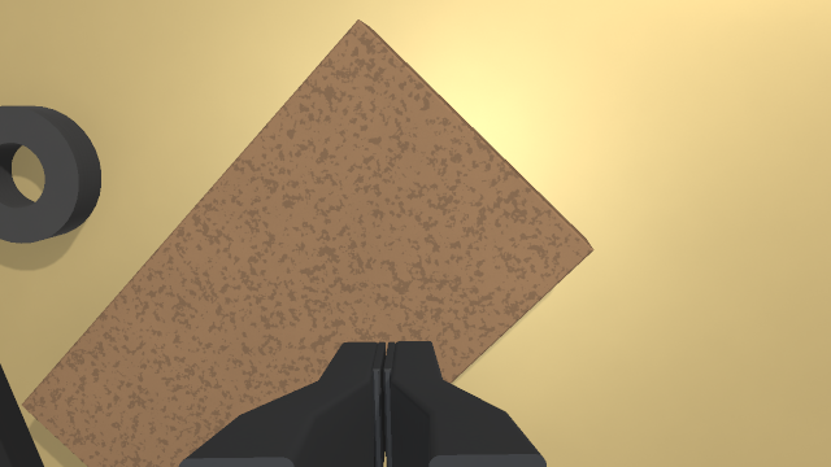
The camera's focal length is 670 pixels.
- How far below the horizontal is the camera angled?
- 78 degrees
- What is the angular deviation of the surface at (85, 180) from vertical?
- 1 degree
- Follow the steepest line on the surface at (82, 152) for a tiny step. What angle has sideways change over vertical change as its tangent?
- 0 degrees
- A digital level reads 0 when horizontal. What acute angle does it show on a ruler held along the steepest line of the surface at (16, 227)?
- 0 degrees
